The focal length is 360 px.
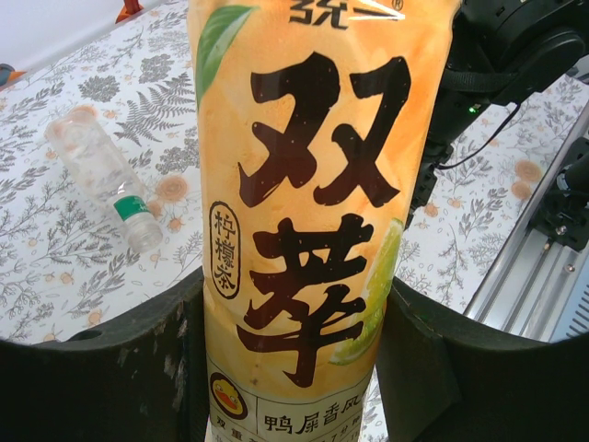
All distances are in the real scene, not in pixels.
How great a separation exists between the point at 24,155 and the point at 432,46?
0.58 metres

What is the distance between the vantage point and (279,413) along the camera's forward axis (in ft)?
0.32

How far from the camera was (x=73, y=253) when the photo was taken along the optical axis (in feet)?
1.41

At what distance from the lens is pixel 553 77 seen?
0.23 metres

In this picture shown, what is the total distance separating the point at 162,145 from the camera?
0.51 metres

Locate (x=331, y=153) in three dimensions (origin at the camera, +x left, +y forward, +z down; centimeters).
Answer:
(-0.8, 7.1, -1.3)

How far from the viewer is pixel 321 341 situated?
8.8 cm

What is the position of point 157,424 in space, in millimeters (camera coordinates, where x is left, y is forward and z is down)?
(29, 77, 44)

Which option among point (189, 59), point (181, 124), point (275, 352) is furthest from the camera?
point (189, 59)

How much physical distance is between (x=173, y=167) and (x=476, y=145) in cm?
44.6

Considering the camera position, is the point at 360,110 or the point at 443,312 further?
the point at 443,312

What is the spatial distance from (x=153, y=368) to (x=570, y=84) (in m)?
0.80

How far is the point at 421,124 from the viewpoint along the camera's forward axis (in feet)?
0.26

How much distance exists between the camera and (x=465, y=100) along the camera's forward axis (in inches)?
10.47

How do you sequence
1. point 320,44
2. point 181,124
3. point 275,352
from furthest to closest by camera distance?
point 181,124
point 275,352
point 320,44

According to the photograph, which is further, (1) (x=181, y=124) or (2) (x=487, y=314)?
(1) (x=181, y=124)

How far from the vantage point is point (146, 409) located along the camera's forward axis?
0.07 m

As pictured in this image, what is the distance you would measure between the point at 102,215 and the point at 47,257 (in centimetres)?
7.7

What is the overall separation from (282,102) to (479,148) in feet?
1.83

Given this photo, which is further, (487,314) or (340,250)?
(487,314)

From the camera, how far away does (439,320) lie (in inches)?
3.37

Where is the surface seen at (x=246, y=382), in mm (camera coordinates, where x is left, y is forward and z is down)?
(12, 95, 43)
